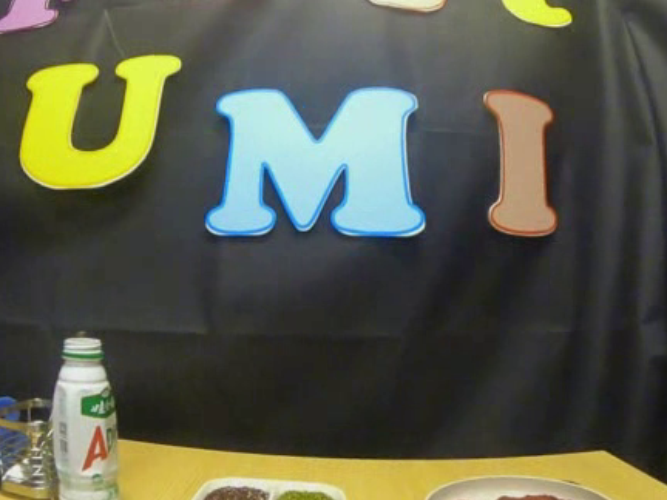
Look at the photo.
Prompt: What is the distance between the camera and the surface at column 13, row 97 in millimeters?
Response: Approx. 845 mm

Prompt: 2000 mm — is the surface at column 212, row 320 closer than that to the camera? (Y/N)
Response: Y

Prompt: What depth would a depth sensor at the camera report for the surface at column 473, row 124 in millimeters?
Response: Approx. 863 mm

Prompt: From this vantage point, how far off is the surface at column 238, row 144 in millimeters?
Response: Approx. 838 mm

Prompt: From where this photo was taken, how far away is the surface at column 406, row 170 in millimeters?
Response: Approx. 839 mm

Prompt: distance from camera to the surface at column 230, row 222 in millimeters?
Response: Approx. 815 mm

